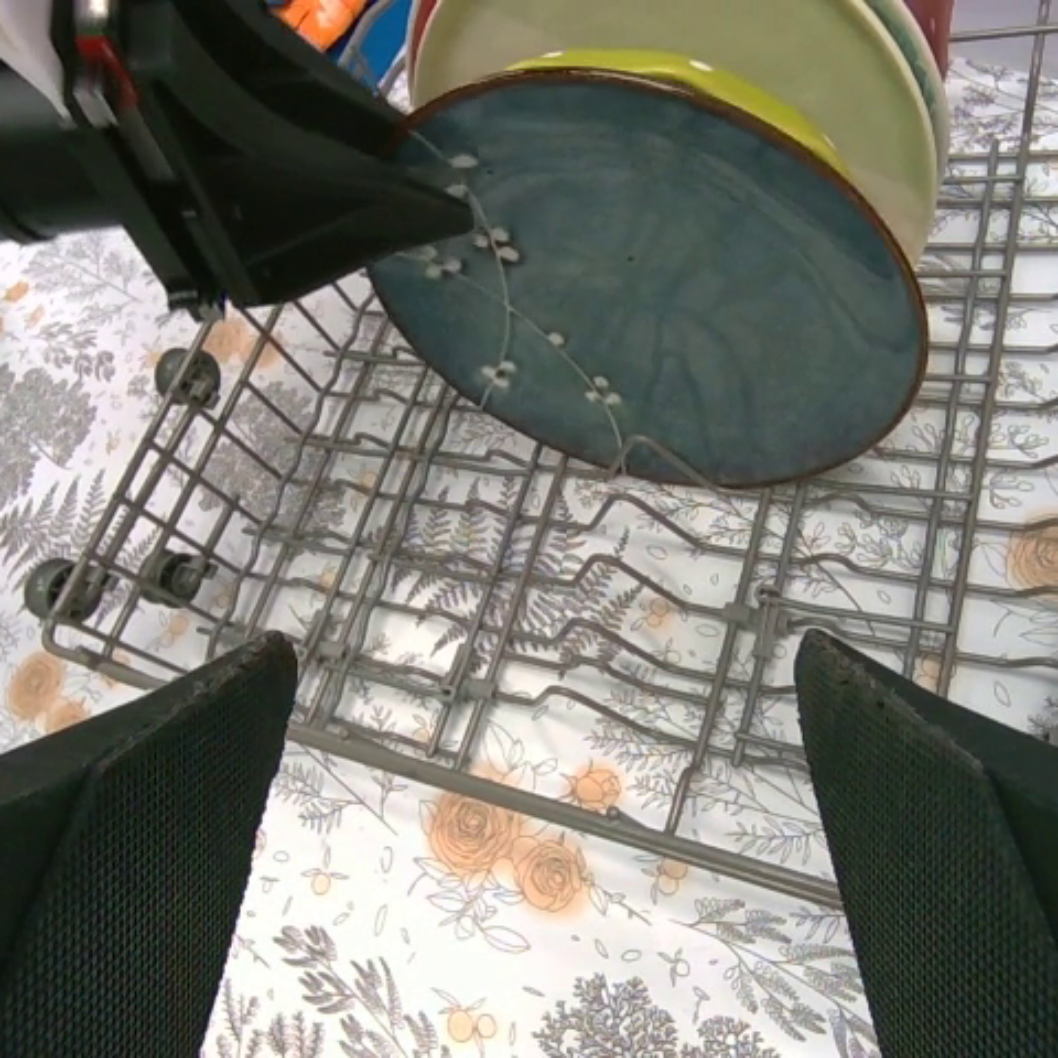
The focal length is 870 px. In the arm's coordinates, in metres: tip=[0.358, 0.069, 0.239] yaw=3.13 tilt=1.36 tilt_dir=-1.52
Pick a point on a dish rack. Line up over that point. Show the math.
Dish rack: pixel (483, 596)
Where the gripper would land: (724, 840)
Error right in the picture ~ -0.102 m
Error up in the picture ~ 0.115 m
Picture right, in the arm's axes = (cos(yaw), sin(yaw)) = (cos(3.13), sin(3.13)) = (-1.000, 0.012)
Picture up, in the arm's axes = (-sin(yaw), cos(yaw)) = (-0.012, -1.000)
Move = error right * picture right + error up * picture up = -0.102 * (-1.000, 0.012) + 0.115 * (-0.012, -1.000) = (0.101, -0.116) m
New position = tip + move = (0.358, 0.069) + (0.101, -0.116) = (0.459, -0.047) m
Distance to move = sqrt(0.101**2 + (-0.116)**2) = 0.154 m
Already lined up (within 0.02 m)? 0.154 >= 0.02, so no
